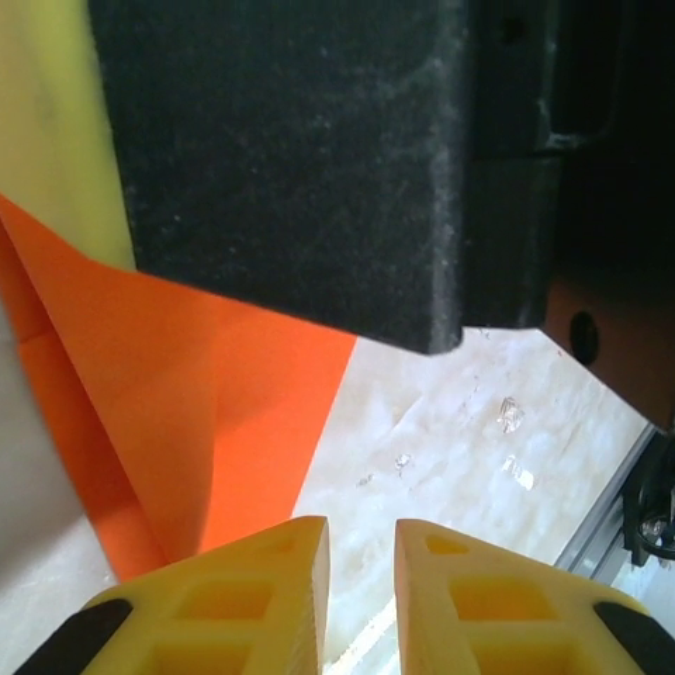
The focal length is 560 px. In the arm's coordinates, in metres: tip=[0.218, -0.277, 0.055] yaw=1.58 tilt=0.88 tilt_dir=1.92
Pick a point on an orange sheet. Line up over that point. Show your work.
Orange sheet: at (186, 400)
Where the gripper would land: (220, 473)
Error right in the image ≈ -0.008 m
Error up in the image ≈ 0.019 m
Image right, in the arm's axes = (cos(yaw), sin(yaw)) = (cos(1.58), sin(1.58)) = (-0.009, 1.000)
Image up, in the arm's axes = (-sin(yaw), cos(yaw)) = (-1.000, -0.009)
Move = error right × image right + error up × image up = -0.008 × (-0.009, 1.000) + 0.019 × (-1.000, -0.009) = (-0.019, -0.008) m
Goal = tip + move = (0.218, -0.277) + (-0.019, -0.008) = (0.199, -0.285) m
Length of the move = √((-0.019)² + (-0.008)²) = 0.021 m
Lined up before the move (within 0.02 m)? 0.021 ≥ 0.02, so no
